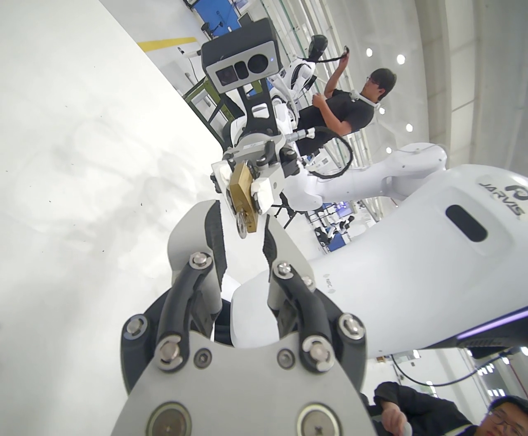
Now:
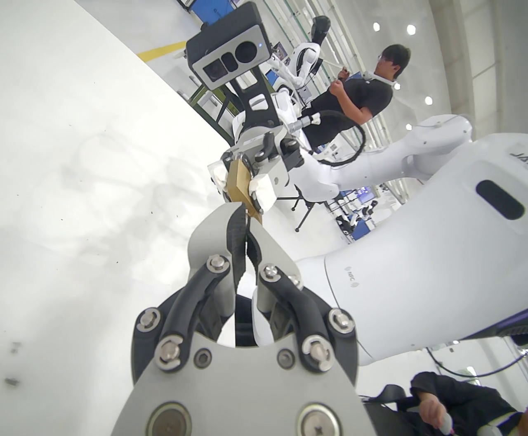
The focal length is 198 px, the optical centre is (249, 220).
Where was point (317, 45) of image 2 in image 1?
[313, 63]
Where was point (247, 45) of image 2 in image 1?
[259, 57]
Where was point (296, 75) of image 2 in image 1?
[290, 88]
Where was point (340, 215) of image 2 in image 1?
[319, 227]
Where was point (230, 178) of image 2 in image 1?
[233, 178]
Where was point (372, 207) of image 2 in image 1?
[349, 222]
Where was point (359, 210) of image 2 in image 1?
[337, 224]
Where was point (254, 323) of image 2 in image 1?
[232, 326]
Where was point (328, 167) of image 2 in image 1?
[315, 179]
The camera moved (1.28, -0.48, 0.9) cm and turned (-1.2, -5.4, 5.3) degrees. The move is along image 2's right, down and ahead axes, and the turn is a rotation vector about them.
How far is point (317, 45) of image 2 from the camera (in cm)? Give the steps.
Same point in image 1: (313, 63)
Lens distortion: too large to triangulate
Depth ≈ 198.6 cm
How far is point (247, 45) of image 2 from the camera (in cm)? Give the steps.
Same point in image 1: (259, 57)
Lens distortion: too large to triangulate
Depth ≈ 14.9 cm
